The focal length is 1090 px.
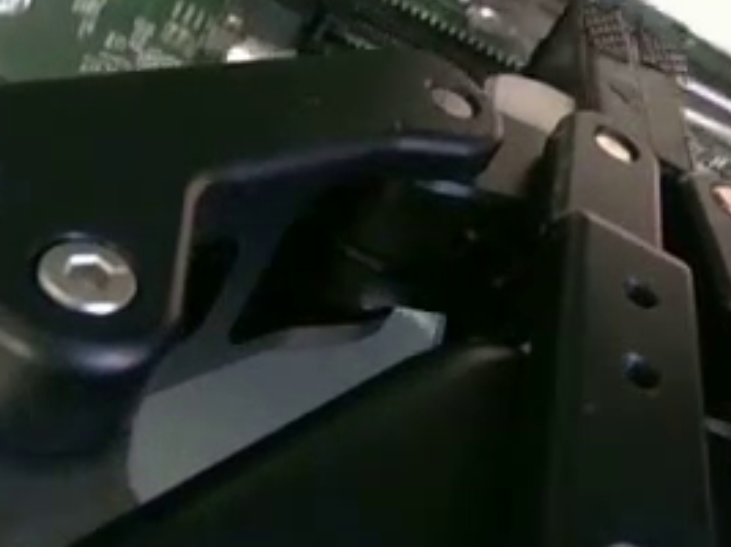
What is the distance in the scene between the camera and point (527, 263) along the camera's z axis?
101 millimetres

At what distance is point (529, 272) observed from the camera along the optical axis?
0.323 feet

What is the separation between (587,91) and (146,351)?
74 millimetres

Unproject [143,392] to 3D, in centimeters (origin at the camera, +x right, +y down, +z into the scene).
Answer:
(-1.4, 0.8, 7.6)

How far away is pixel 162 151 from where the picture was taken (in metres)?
0.086

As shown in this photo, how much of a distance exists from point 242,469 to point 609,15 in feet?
0.330

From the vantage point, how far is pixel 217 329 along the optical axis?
0.321 feet

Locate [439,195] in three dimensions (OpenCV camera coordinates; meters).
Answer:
(0.007, -0.008, 0.106)

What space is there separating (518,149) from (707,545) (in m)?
0.057

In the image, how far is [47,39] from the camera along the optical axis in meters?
0.182

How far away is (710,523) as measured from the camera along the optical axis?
7.1 cm

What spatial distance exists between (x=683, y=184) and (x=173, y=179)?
0.062 metres

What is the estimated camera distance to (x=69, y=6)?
0.582ft

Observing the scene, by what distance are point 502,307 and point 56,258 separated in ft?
0.144

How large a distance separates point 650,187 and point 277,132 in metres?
0.042

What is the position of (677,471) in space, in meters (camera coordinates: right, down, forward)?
(0.021, 0.014, 0.074)

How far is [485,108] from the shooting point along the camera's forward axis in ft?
0.367

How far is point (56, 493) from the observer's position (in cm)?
7.3
